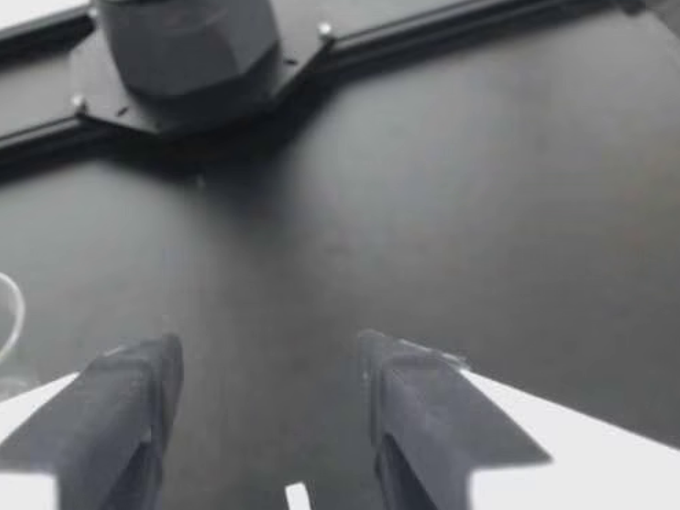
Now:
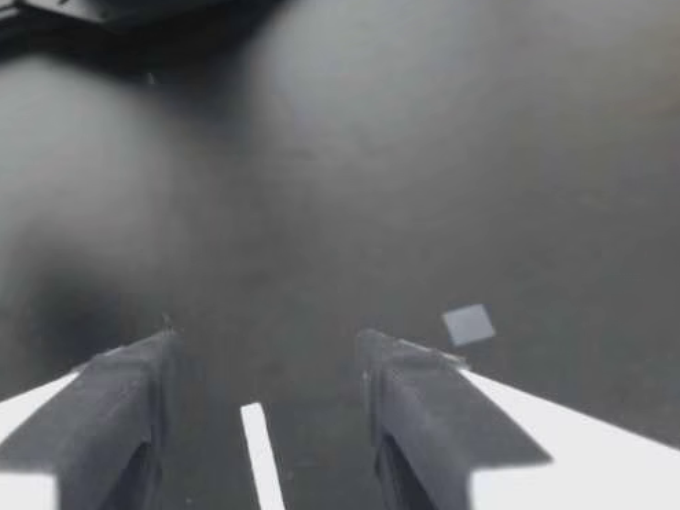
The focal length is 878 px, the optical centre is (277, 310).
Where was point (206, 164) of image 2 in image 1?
[251, 260]
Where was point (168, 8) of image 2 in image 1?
[214, 118]
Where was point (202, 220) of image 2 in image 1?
[247, 312]
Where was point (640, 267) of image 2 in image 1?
[657, 352]
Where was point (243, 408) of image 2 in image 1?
[287, 488]
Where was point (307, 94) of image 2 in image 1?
[342, 194]
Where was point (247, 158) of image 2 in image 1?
[288, 254]
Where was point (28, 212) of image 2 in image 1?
[87, 306]
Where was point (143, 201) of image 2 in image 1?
[193, 295]
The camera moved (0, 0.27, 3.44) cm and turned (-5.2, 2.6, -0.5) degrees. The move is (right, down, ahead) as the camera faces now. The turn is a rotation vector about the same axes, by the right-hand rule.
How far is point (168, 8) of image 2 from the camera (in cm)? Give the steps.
Same point in image 1: (214, 118)
Lens distortion: small
Without the rotation = (214, 118) rotated by (5.2, -2.6, 0.5) degrees = (174, 31)
Parallax in y = 31 − 8 = 23 px
Pixels from centre = 31 − 310 = -279 px
Depth = (focal length × move down − pixels from centre × move ahead) / parallax = (878 × 0.27 − (-279) × 3.44) / 23 = (237.06 − (-959.76)) / 23 = 1196.82 / 23 = 52.0 cm
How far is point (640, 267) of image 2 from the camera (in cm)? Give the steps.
Same point in image 1: (657, 352)
Lens distortion: small
Without the rotation = (657, 352) rotated by (5.2, -2.6, 0.5) degrees = (610, 275)
Parallax in x = 610 − 640 = -30 px
Pixels from centre = 610 − 277 = 333 px
Depth = (focal length × move right − pixels from centre × move ahead) / parallax = (878 × 0 − 333 × 3.44) / (-30) = (0 − 1145.52) / (-30) = -1145.52 / (-30) = 38.2 cm
